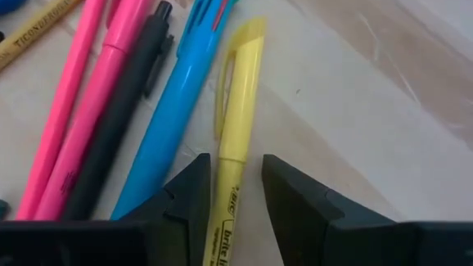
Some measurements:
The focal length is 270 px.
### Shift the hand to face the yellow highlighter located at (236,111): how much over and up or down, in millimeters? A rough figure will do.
Left 1 millimeter and up 23 millimeters.

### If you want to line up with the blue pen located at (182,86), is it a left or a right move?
Left.

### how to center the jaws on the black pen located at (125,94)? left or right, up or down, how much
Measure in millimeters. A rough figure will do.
Left 44 millimeters and up 29 millimeters.

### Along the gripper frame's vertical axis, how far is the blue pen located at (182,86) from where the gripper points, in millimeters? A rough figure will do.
Up 33 millimeters.

